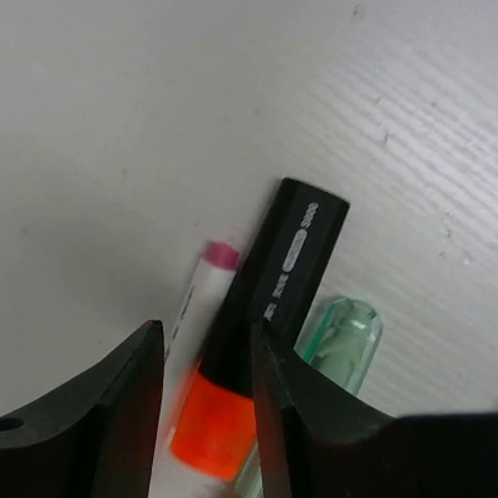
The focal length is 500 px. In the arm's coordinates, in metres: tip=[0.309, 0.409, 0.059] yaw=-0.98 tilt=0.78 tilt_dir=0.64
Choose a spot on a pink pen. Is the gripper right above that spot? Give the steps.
Pink pen: at (203, 275)
Spot straight below the gripper: (212, 315)
Error right in the picture ≈ -0.003 m
Error up in the picture ≈ 0.014 m
Picture right, in the arm's axes = (cos(yaw), sin(yaw)) = (cos(-0.98), sin(-0.98)) = (0.557, -0.830)
Picture up, in the arm's axes = (-sin(yaw), cos(yaw)) = (0.830, 0.557)
Move = error right × picture right + error up × picture up = -0.003 × (0.557, -0.830) + 0.014 × (0.830, 0.557) = (0.010, 0.010) m
Target = tip + move = (0.309, 0.409) + (0.010, 0.010) = (0.319, 0.419) m
Length of the move = √(0.010² + 0.010²) = 0.014 m
Lined up (within 0.02 m)? 0.014 < 0.02, so yes
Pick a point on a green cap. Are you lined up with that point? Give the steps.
Green cap: at (341, 338)
Spot straight below the gripper: (212, 315)
Error right in the picture ≈ 0.044 m
Error up in the picture ≈ -0.007 m
Picture right, in the arm's axes = (cos(yaw), sin(yaw)) = (cos(-0.98), sin(-0.98)) = (0.557, -0.830)
Picture up, in the arm's axes = (-sin(yaw), cos(yaw)) = (0.830, 0.557)
Move = error right × picture right + error up × picture up = 0.044 × (0.557, -0.830) + (-0.007) × (0.830, 0.557) = (0.019, -0.040) m
Target = tip + move = (0.309, 0.409) + (0.019, -0.040) = (0.328, 0.369) m
Length of the move = √(0.019² + (-0.040)²) = 0.044 m
Lined up (within 0.02 m)? 0.044 ≥ 0.02, so no
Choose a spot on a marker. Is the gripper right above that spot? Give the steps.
Marker: at (279, 262)
Spot straight below the gripper: (212, 315)
Error right in the picture ≈ 0.022 m
Error up in the picture ≈ 0.019 m
Picture right, in the arm's axes = (cos(yaw), sin(yaw)) = (cos(-0.98), sin(-0.98)) = (0.557, -0.830)
Picture up, in the arm's axes = (-sin(yaw), cos(yaw)) = (0.830, 0.557)
Move = error right × picture right + error up × picture up = 0.022 × (0.557, -0.830) + 0.019 × (0.830, 0.557) = (0.028, -0.008) m
Target = tip + move = (0.309, 0.409) + (0.028, -0.008) = (0.337, 0.401) m
Length of the move = √(0.028² + (-0.008)²) = 0.029 m
Lined up (within 0.02 m)? 0.029 ≥ 0.02, so no
